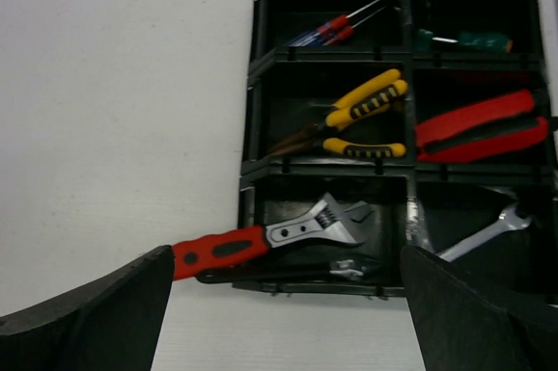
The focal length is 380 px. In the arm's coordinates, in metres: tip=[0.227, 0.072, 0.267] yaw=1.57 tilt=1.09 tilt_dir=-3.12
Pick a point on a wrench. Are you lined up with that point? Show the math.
Wrench: pixel (509, 222)
Going straight down, the gripper lands at: (295, 276)
Gap right in the picture ≈ 0.234 m
Gap up in the picture ≈ 0.057 m
Picture right, in the arm's axes = (cos(yaw), sin(yaw)) = (cos(1.57), sin(1.57)) = (0.001, 1.000)
Picture up, in the arm's axes = (-sin(yaw), cos(yaw)) = (-1.000, 0.001)
Move = gap right * picture right + gap up * picture up = 0.234 * (0.001, 1.000) + 0.057 * (-1.000, 0.001) = (-0.057, 0.234) m
New position = tip + move = (0.227, 0.072) + (-0.057, 0.234) = (0.170, 0.306) m
Length of the move = sqrt((-0.057)^2 + 0.234^2) = 0.241 m
Lined up (within 0.02 m)? 0.241 >= 0.02, so no
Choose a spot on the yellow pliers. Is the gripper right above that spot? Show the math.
Yellow pliers: pixel (376, 95)
Going straight down, the gripper lands at: (295, 276)
Gap right in the picture ≈ 0.079 m
Gap up in the picture ≈ 0.166 m
Picture right, in the arm's axes = (cos(yaw), sin(yaw)) = (cos(1.57), sin(1.57)) = (0.001, 1.000)
Picture up, in the arm's axes = (-sin(yaw), cos(yaw)) = (-1.000, 0.001)
Move = gap right * picture right + gap up * picture up = 0.079 * (0.001, 1.000) + 0.166 * (-1.000, 0.001) = (-0.166, 0.079) m
New position = tip + move = (0.227, 0.072) + (-0.166, 0.079) = (0.061, 0.151) m
Length of the move = sqrt((-0.166)^2 + 0.079^2) = 0.184 m
Lined up (within 0.02 m)? 0.184 >= 0.02, so no
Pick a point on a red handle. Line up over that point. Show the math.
Red handle: pixel (238, 246)
Going straight down, the gripper lands at: (295, 276)
Gap right in the picture ≈ -0.054 m
Gap up in the picture ≈ 0.029 m
Picture right, in the arm's axes = (cos(yaw), sin(yaw)) = (cos(1.57), sin(1.57)) = (0.001, 1.000)
Picture up, in the arm's axes = (-sin(yaw), cos(yaw)) = (-1.000, 0.001)
Move = gap right * picture right + gap up * picture up = -0.054 * (0.001, 1.000) + 0.029 * (-1.000, 0.001) = (-0.029, -0.054) m
New position = tip + move = (0.227, 0.072) + (-0.029, -0.054) = (0.198, 0.018) m
Length of the move = sqrt((-0.029)^2 + (-0.054)^2) = 0.061 m
Lined up before moving (within 0.02 m)? 0.061 >= 0.02, so no
